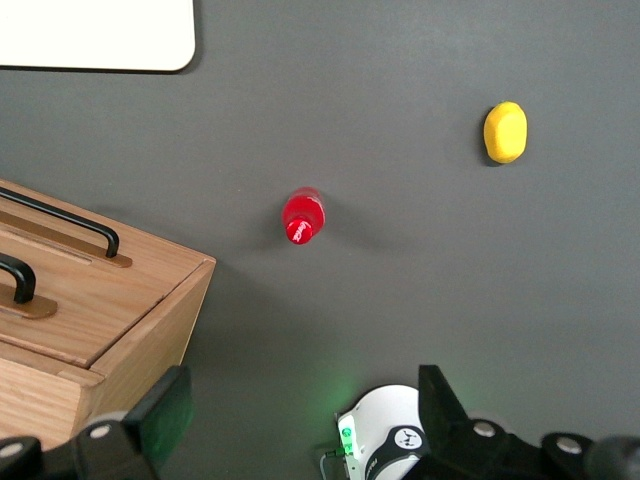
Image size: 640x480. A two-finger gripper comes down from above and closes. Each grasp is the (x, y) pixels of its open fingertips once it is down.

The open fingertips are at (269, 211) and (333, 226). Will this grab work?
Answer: Yes

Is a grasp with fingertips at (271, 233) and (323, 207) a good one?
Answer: Yes

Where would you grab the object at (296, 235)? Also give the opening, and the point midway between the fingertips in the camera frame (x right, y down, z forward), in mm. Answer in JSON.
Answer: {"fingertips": [[280, 199], [327, 244]], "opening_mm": 70, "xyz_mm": [-22, -19, 416]}

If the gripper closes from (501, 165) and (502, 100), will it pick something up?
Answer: Yes

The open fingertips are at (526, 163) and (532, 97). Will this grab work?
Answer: No

